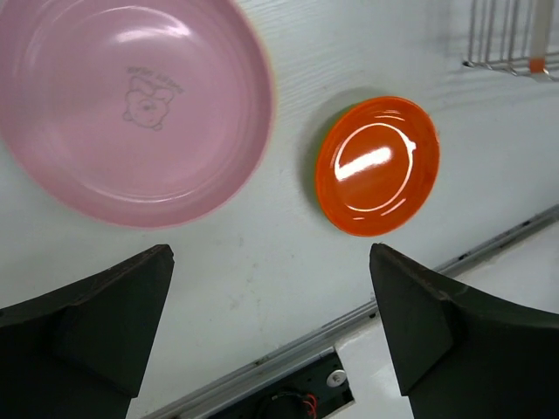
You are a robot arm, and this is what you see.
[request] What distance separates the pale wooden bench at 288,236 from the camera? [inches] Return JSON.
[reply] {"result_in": null}
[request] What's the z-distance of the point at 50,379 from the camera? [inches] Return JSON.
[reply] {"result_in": 2.8}
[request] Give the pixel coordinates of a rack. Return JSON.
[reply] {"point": [507, 39]}
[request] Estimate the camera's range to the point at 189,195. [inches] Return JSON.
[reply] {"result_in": 12.2}
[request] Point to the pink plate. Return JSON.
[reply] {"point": [132, 105]}
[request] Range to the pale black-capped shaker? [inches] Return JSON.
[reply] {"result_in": null}
